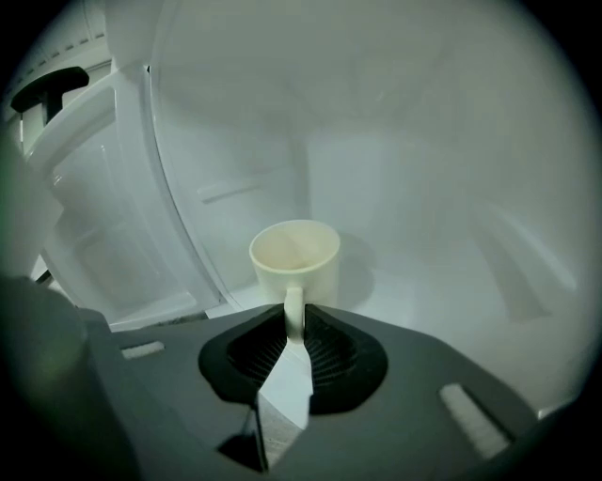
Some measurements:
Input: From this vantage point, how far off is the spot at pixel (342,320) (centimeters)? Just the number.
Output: 8.0
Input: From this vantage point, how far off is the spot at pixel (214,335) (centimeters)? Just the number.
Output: 5.8
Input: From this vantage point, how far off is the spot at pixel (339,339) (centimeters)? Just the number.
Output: 6.6
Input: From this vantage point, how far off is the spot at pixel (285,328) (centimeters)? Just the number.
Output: 9.9
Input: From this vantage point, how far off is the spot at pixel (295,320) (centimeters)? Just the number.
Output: 10.0
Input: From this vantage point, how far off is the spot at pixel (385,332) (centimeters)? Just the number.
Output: 6.4
